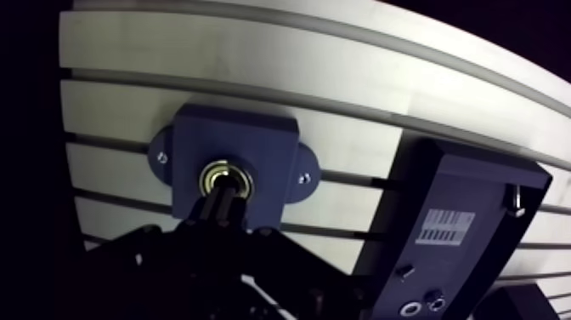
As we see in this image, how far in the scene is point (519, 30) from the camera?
7.01 inches

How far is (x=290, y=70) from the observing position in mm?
196

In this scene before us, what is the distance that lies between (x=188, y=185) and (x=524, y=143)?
26.9cm

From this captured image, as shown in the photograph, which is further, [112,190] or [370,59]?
[112,190]

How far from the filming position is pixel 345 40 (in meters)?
0.187

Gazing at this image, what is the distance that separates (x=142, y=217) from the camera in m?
0.246

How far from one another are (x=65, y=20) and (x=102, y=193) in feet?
0.454

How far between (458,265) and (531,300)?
5.83 inches

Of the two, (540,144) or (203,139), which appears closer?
(203,139)

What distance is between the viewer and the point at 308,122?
0.213m

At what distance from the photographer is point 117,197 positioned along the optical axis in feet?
0.800

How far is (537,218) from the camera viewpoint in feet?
0.855

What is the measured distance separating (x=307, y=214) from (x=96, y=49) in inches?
7.66

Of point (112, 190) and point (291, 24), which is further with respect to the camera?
point (112, 190)

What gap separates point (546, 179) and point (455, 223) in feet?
0.302

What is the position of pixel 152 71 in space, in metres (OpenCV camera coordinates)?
(-0.084, -0.063, 0.193)

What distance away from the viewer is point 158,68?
19.2 centimetres

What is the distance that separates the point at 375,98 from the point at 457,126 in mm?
70

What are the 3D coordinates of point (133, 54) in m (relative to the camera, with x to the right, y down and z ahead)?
(-0.096, -0.075, 0.187)

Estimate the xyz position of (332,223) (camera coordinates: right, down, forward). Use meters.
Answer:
(0.039, 0.042, 0.250)

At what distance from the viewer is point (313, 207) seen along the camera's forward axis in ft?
0.798
